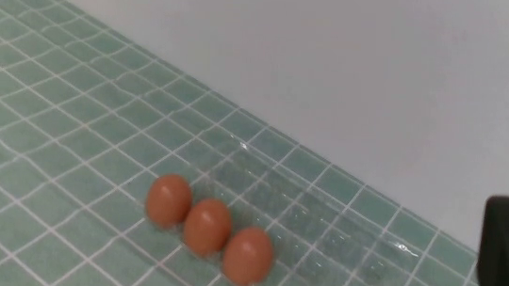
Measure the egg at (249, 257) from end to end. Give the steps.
Actual span ~ 5.0 cm
Edge pixels: (228, 278), (269, 238)
Span in pixels = sqrt((269 - 228)**2 + (278 - 238)**2) = 57 px
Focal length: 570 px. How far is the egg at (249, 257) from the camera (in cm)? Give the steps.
Depth = focal length * actual span / span in pixels = 570 * 5.0 / 57 = 50.0 cm
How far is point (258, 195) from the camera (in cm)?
62.2
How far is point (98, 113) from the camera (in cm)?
66.5
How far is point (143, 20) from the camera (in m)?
0.773
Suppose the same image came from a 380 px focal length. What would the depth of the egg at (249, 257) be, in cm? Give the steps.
Depth = focal length * actual span / span in pixels = 380 * 5.0 / 57 = 33.3 cm
